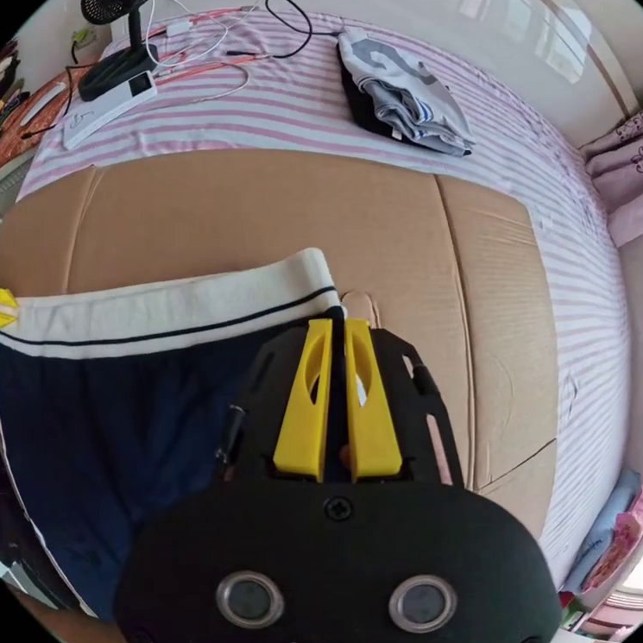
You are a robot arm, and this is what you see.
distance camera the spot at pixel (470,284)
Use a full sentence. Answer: As far as I can tell, the spot at pixel (470,284) is 376 mm from the camera.
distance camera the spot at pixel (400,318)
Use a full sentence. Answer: As far as I can tell, the spot at pixel (400,318) is 339 mm from the camera.
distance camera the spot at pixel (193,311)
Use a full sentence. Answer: As far as I can tell, the spot at pixel (193,311) is 258 mm from the camera.
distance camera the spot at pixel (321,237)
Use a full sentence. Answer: As far as I can tell, the spot at pixel (321,237) is 327 mm from the camera.
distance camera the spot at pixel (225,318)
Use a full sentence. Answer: As far as I can tell, the spot at pixel (225,318) is 264 mm from the camera.
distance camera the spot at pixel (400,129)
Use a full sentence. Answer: As far as I can tell, the spot at pixel (400,129) is 366 mm from the camera.
